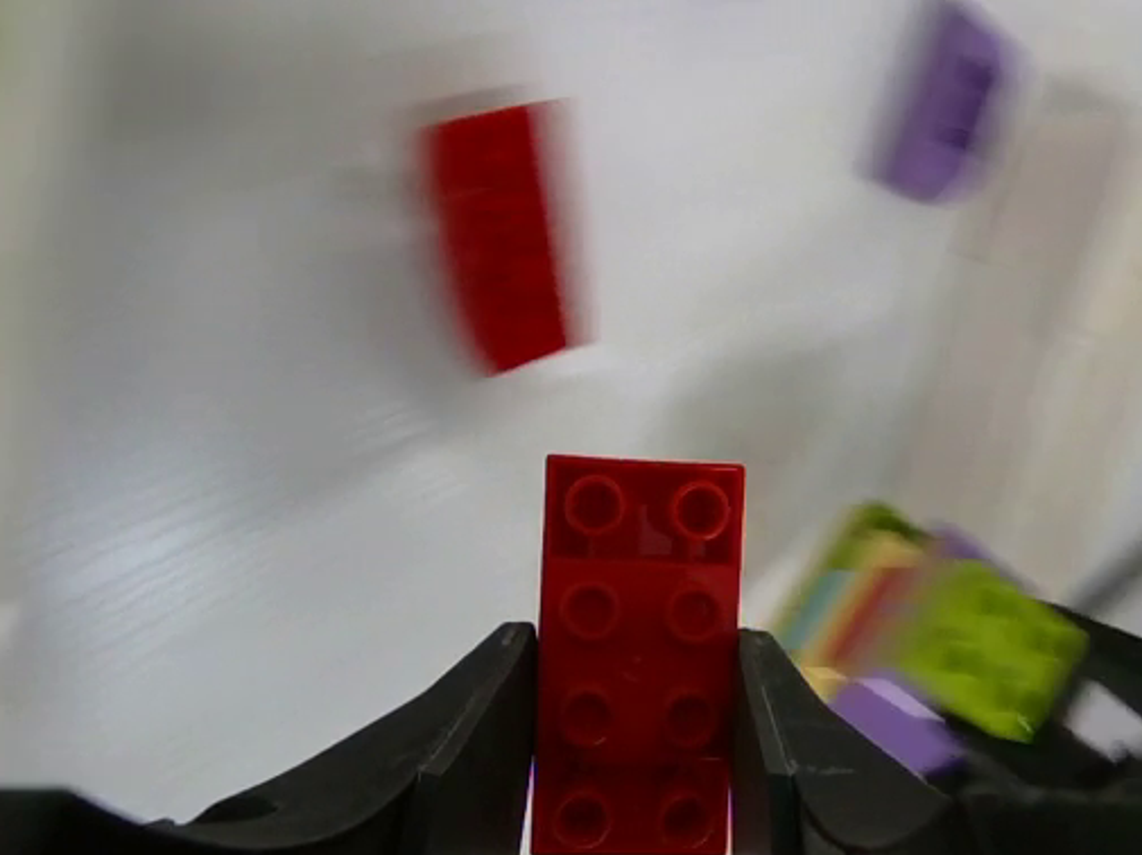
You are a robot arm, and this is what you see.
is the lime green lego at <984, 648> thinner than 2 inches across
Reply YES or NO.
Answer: YES
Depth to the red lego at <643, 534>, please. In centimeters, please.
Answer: 13.6
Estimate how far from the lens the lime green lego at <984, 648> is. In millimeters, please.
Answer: 208
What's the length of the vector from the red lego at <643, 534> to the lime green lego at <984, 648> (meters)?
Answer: 0.110
